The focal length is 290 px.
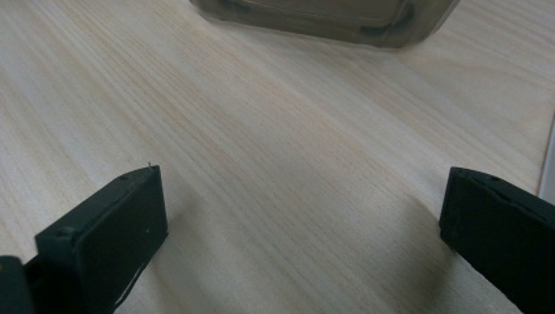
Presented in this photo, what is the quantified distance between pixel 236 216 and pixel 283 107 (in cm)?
5.0

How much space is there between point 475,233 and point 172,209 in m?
0.093

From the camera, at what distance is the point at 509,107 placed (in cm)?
12.0

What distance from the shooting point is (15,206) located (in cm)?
10.2

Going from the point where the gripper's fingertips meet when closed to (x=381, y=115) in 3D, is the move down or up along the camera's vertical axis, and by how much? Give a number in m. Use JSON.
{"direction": "up", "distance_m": 0.024}

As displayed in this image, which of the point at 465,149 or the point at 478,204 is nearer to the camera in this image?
the point at 478,204

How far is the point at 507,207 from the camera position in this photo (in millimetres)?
64

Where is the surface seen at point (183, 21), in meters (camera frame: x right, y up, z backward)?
(-0.048, 0.069, -0.145)

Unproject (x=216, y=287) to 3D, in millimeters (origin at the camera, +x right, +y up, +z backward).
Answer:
(-19, -41, -90)

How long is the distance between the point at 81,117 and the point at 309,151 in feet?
0.316

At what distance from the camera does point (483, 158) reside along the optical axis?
4.31 inches

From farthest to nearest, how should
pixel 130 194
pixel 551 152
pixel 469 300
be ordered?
1. pixel 551 152
2. pixel 469 300
3. pixel 130 194

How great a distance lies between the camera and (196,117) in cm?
11.9

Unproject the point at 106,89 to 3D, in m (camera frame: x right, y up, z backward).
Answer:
(-0.076, 0.030, -0.125)

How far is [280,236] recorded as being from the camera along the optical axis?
0.097 metres

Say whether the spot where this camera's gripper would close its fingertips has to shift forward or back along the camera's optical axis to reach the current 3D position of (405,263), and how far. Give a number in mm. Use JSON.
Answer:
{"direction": "back", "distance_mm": 20}

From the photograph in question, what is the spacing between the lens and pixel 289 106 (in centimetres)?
12.1

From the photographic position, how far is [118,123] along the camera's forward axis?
117 mm

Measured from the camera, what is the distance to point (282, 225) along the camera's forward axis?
98mm

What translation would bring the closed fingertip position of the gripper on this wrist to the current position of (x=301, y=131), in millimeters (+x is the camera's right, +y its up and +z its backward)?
(1, 17, -3)

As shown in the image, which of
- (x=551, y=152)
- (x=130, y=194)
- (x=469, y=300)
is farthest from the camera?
(x=551, y=152)

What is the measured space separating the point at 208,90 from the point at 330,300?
0.310 ft

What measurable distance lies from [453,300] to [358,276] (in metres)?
0.030

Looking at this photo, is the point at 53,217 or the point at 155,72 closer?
the point at 53,217

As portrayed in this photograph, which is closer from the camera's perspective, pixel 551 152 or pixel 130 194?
pixel 130 194

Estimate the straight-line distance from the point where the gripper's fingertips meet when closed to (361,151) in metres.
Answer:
0.026

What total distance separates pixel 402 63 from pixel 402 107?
0.026 metres
